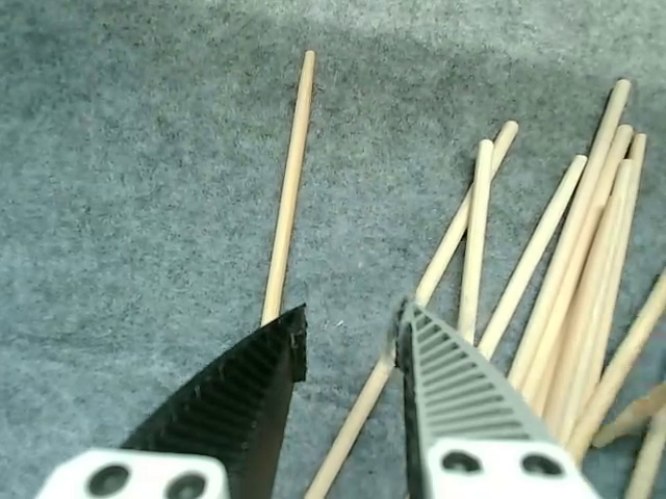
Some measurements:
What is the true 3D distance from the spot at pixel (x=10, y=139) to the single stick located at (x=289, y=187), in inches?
approx 4.2 in
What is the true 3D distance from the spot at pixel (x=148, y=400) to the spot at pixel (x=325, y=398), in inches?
approx 2.4 in
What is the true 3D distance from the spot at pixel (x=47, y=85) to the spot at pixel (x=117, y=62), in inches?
approx 1.1 in
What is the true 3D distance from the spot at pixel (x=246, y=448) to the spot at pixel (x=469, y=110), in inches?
approx 5.6 in
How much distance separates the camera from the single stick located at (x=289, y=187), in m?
It's 0.169 m away.
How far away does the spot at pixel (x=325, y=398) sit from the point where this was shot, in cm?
I'd estimate 15.9 cm.
